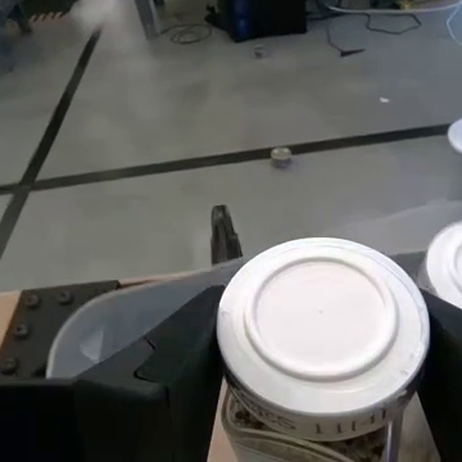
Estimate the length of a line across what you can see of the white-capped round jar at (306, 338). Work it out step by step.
Real span ≈ 4.3 cm
Endpoints: (218, 338), (427, 338)
Span in pixels = 427 − 218 = 209 px
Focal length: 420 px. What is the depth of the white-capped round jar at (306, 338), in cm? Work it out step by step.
Distance from the camera = focal length × real span / span in pixels = 420 × 4.3 / 209 = 8.6 cm
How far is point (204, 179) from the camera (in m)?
1.655
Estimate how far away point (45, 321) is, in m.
0.231
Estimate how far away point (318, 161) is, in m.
1.660
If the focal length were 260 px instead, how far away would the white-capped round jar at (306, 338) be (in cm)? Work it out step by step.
Distance from the camera = focal length × real span / span in pixels = 260 × 4.3 / 209 = 5.3 cm
